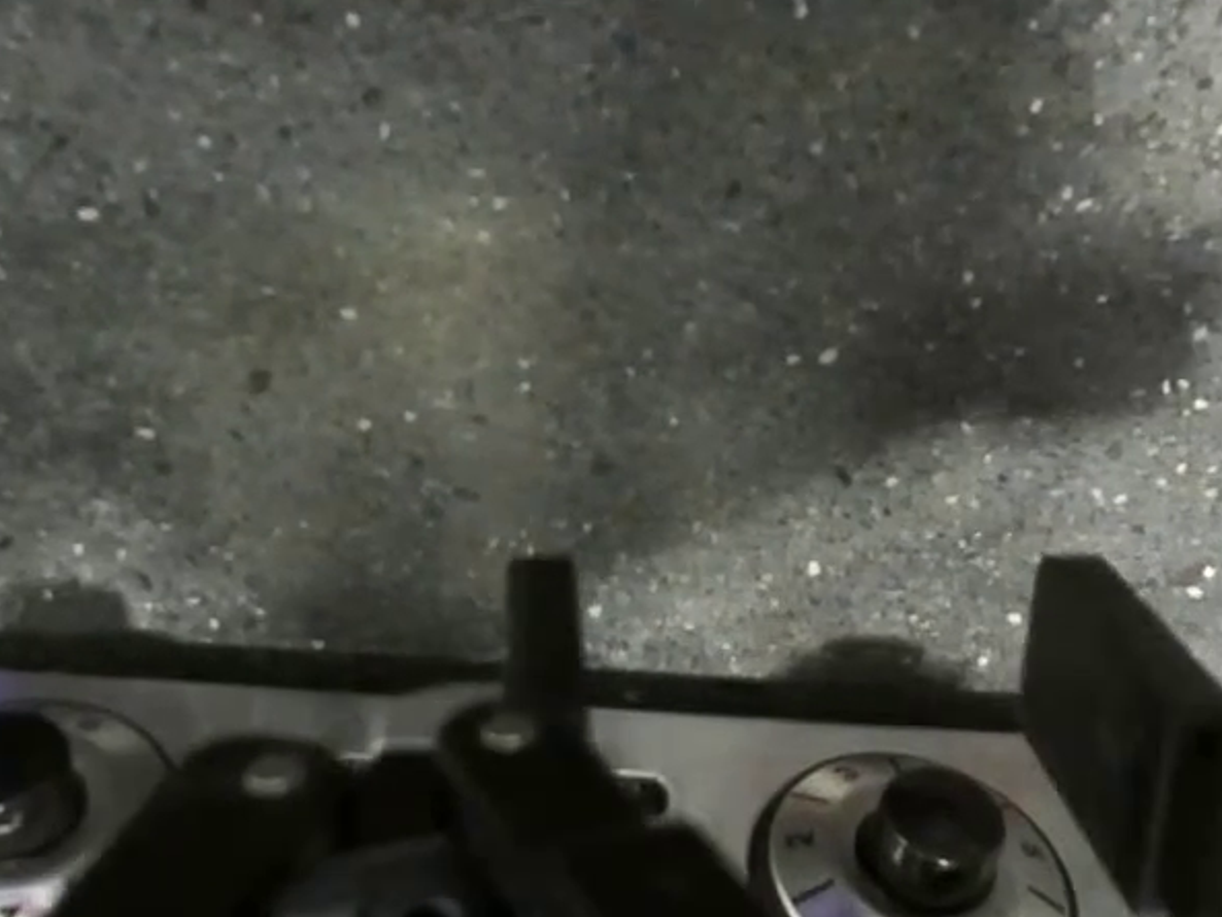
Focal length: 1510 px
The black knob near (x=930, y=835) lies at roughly 8.9 inches from the camera.
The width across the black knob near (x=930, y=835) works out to 0.8 inches.
